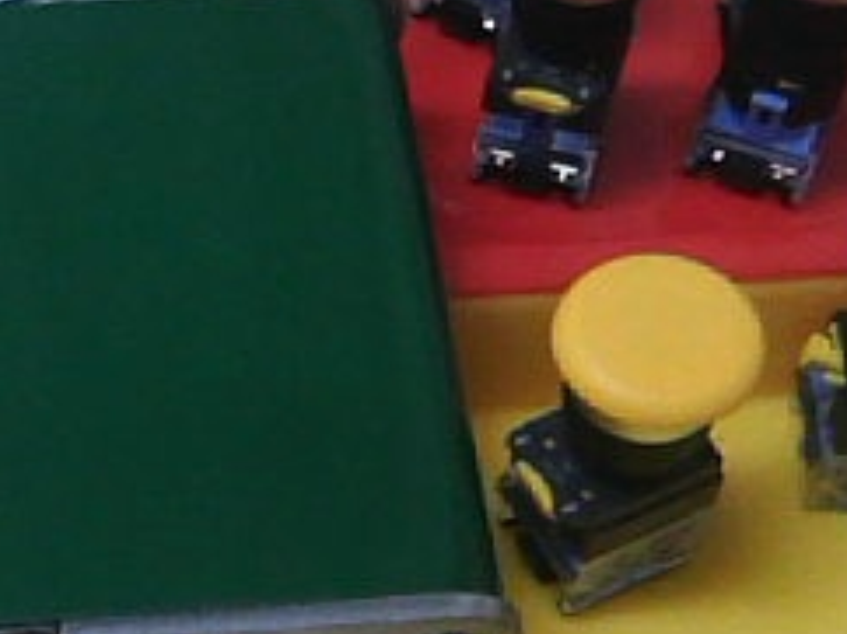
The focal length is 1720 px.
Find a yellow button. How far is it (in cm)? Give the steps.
Position in the image: (659, 345)
Opposite edges: (563, 381), (752, 306)
Span in the image = √((752 − 563)² + (381 − 306)²) = 203 px
Actual span ≈ 3.7 cm
Depth = focal length × actual span / span in the image = 1720 × 3.7 / 203 = 31.3 cm
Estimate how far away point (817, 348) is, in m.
0.362
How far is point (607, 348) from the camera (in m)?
0.309
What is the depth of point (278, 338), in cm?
32.1
